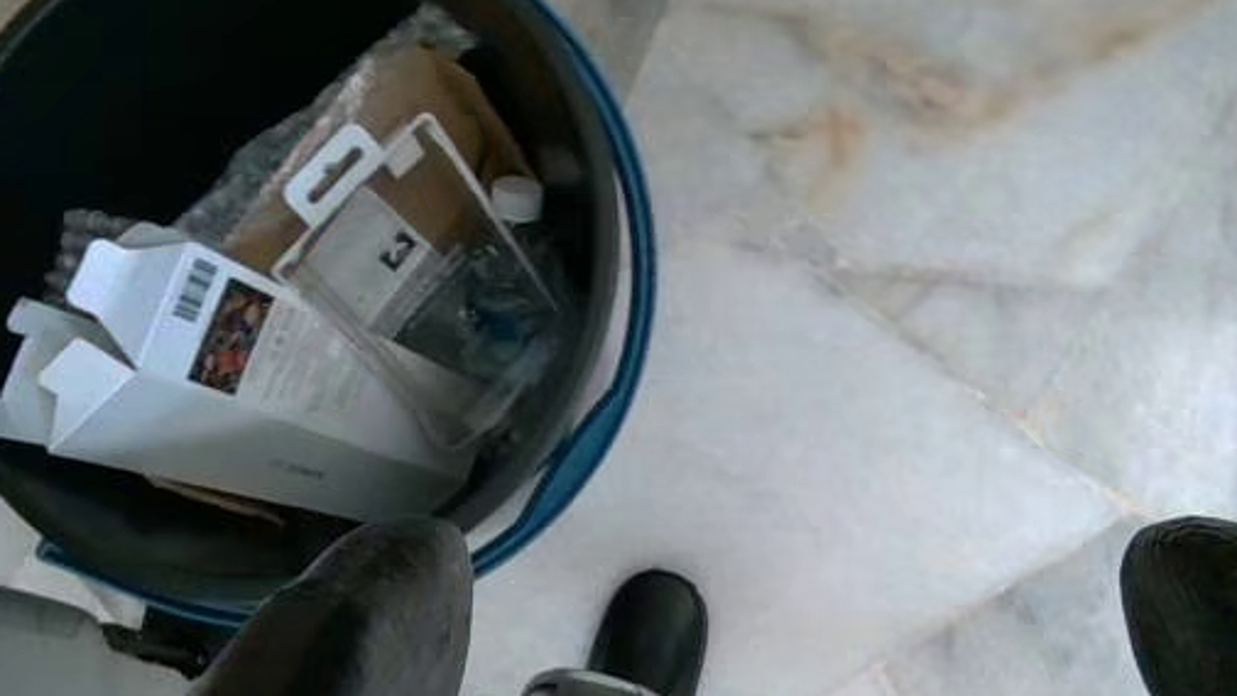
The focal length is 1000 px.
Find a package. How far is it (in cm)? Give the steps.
Pixel: (202, 378)
Edges: (9, 319), (408, 410)
Size in pixels = sqrt((408 - 9)^2 + (410 - 319)^2) = 409 px
Actual size: about 18.4 cm
Distance = focal length * actual size / size in pixels = 1000 * 18.4 / 409 = 45.0 cm
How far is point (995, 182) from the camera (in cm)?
65.1
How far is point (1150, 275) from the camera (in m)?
0.65
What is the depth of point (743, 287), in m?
0.66
